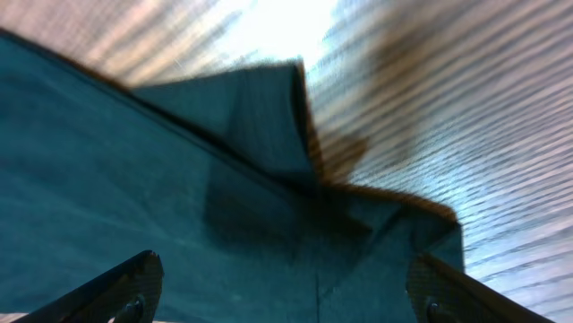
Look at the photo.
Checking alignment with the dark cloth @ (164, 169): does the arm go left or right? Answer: Left, I think.
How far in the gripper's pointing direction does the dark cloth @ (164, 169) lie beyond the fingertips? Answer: 5.4 cm.
